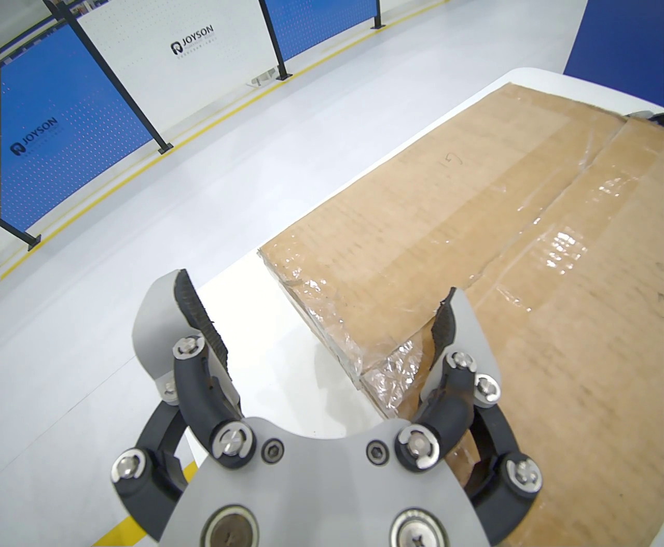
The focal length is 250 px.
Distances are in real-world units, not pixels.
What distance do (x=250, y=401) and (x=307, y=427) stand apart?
2.88 inches

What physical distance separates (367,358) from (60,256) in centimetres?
258.2

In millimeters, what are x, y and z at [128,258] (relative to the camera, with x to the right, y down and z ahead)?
(-1239, -138, 1541)

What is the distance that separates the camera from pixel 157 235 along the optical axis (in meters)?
1.596

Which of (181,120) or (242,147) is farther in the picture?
(181,120)

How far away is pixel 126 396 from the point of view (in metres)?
1.040

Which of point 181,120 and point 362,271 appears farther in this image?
point 181,120

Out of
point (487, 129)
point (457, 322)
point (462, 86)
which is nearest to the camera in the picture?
point (457, 322)

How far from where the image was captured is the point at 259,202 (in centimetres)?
155.3

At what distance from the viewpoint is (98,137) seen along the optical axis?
1.928 metres

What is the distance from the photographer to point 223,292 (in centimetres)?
37.1

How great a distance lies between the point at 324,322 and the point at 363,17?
4.008 meters

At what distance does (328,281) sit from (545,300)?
0.097 m

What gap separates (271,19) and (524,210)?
127.78 inches

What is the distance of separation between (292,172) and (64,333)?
1.665m

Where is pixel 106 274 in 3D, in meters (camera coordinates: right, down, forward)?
(-1.359, -0.035, 1.505)

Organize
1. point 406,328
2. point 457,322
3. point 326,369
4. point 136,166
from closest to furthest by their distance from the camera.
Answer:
point 457,322 < point 406,328 < point 326,369 < point 136,166

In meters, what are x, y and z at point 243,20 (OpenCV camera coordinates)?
(-0.712, -2.335, 2.067)

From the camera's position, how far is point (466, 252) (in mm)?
118

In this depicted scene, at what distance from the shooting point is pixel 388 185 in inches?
6.18

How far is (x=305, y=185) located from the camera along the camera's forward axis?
155.1 centimetres

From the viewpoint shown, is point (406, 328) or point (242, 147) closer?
point (406, 328)

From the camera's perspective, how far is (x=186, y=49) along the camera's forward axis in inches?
76.84
